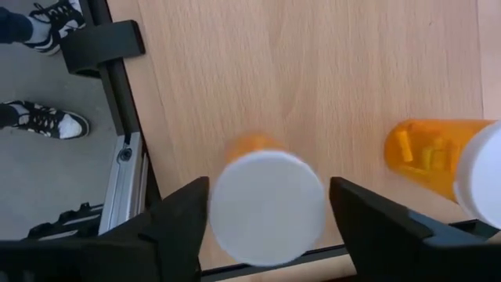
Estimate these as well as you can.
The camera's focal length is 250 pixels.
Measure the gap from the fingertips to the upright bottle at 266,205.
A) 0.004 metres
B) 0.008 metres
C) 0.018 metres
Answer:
C
